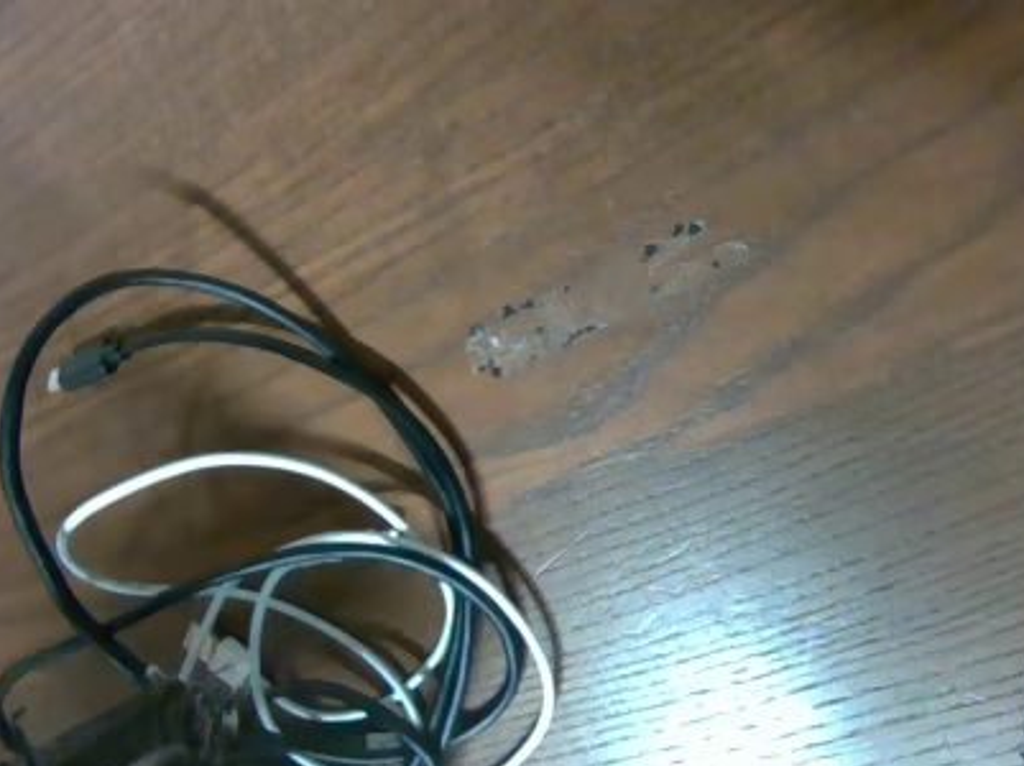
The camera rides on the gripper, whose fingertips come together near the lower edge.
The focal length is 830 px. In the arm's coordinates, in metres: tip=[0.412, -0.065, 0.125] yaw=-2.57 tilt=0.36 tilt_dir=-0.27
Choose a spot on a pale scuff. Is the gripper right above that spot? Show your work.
Pale scuff: pixel (609, 305)
Where the gripper would land: (724, 507)
Error right in the image ≈ -0.032 m
Error up in the image ≈ 0.053 m
Image right, in the arm's axes = (cos(yaw), sin(yaw)) = (cos(-2.57), sin(-2.57)) = (-0.841, -0.541)
Image up, in the arm's axes = (-sin(yaw), cos(yaw)) = (0.541, -0.841)
Move = error right × image right + error up × image up = -0.032 × (-0.841, -0.541) + 0.053 × (0.541, -0.841) = (0.056, -0.027) m
Target = tip + move = (0.412, -0.065) + (0.056, -0.027) = (0.468, -0.092) m
Length of the move = √(0.056² + (-0.027)²) = 0.062 m
Lined up (within 0.02 m)? 0.062 ≥ 0.02, so no
